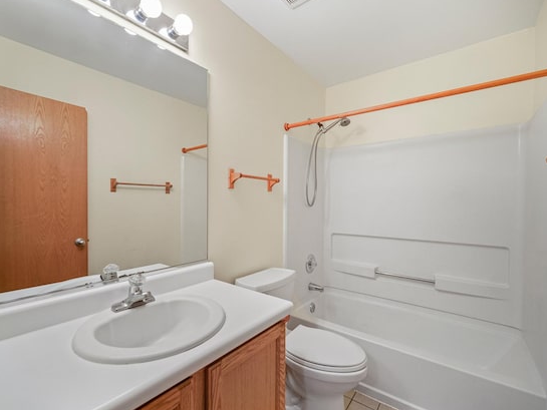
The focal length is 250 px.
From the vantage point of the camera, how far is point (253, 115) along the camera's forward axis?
5.47 ft

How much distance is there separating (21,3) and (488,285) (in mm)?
2790

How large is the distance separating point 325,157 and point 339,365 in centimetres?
179

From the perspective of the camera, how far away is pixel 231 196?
152 cm

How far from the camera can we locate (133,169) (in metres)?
1.08

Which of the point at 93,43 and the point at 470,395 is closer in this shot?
the point at 93,43

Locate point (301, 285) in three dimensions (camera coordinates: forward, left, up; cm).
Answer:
(208, -24, -68)

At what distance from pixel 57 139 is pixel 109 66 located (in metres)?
0.38

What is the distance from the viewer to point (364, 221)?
2226mm

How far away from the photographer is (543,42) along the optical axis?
1452 mm

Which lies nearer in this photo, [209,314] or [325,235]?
[209,314]

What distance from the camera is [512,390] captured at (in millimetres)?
1194

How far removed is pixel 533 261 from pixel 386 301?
997 mm

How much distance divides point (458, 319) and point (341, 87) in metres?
2.17

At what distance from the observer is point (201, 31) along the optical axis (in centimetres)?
134

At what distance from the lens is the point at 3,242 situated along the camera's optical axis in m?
0.77

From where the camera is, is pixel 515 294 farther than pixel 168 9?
Yes

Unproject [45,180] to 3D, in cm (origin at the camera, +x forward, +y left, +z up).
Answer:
(85, 80, 8)

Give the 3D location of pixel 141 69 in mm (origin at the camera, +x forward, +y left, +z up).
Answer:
(1121, 606, 618)

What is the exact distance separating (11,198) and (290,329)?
1.65 meters

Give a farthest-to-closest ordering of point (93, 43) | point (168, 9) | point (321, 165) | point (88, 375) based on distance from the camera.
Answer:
1. point (321, 165)
2. point (168, 9)
3. point (93, 43)
4. point (88, 375)

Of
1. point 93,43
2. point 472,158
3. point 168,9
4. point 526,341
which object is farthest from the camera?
point 472,158

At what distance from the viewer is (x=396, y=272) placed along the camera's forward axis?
2.07 m
